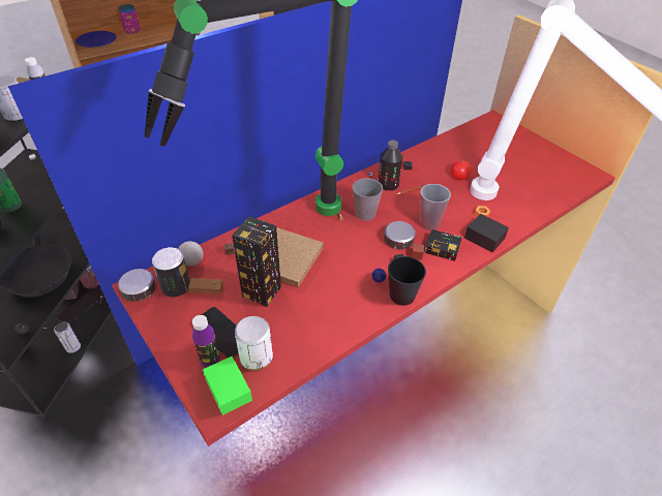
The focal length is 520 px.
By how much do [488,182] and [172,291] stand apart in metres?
0.96

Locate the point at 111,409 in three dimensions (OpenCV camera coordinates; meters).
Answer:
(-0.778, 0.573, 1.842)

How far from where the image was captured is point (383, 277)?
4.354 ft

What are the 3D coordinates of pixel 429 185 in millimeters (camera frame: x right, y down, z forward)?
(277, -175, 1457)

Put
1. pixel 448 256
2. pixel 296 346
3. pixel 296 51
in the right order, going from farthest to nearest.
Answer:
pixel 296 51, pixel 448 256, pixel 296 346

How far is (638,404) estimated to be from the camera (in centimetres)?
189.1

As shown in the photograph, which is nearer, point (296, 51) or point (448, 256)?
point (448, 256)

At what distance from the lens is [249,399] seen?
3.612ft

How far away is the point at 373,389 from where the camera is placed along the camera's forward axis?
1.92 meters

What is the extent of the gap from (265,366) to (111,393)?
3.319ft

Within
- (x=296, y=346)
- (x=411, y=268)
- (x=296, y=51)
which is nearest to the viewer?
(x=296, y=346)

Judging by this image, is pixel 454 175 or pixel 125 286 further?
pixel 454 175

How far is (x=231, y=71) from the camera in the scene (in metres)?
1.48

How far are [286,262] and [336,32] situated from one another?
0.57 m

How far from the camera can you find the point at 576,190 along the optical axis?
1.63 metres

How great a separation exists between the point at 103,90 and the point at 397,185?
85.9cm

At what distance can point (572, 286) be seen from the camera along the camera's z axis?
228.3 centimetres

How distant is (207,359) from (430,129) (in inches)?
59.52

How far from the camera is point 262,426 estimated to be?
180.9 cm

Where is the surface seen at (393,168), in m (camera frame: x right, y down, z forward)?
(0.187, -0.237, 1.556)

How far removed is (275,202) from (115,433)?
3.199ft

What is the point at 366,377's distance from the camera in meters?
1.95
